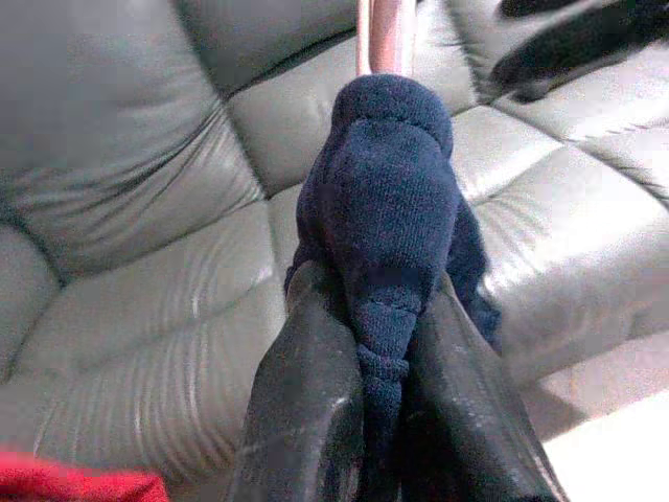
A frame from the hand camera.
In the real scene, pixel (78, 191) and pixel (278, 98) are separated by 16.9 inches, point to point.
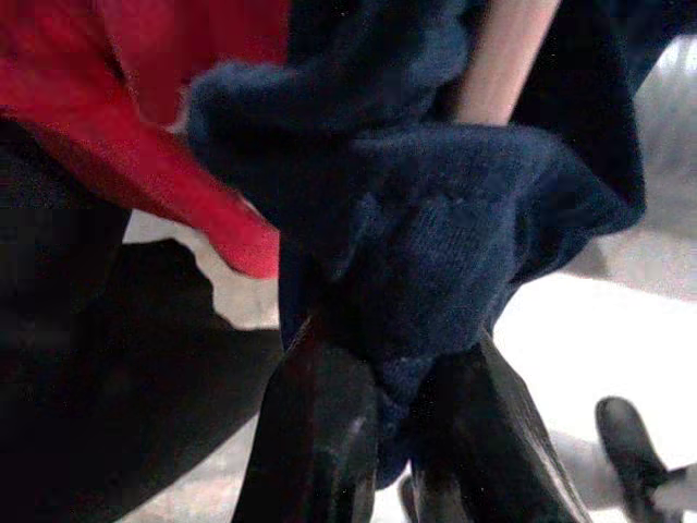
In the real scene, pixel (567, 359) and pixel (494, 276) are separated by 26.9 inches, point to point.
